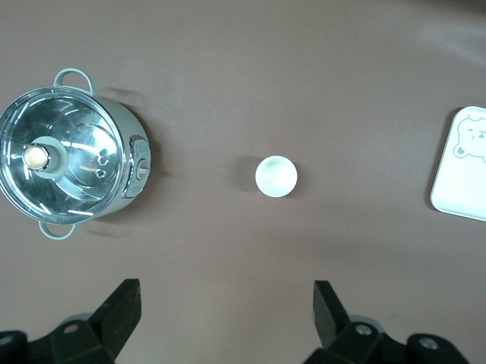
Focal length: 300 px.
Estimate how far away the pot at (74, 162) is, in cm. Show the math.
Actual size ≈ 26.4 cm
Opposite edges: (4, 193), (131, 114)
Size in pixels = √((131 − 4)² + (193 − 114)²) = 150 px
Depth = focal length × actual size / size in pixels = 300 × 26.4 / 150 = 52.8 cm
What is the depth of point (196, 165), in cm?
63.6
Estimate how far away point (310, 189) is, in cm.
63.0
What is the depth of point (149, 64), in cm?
61.7
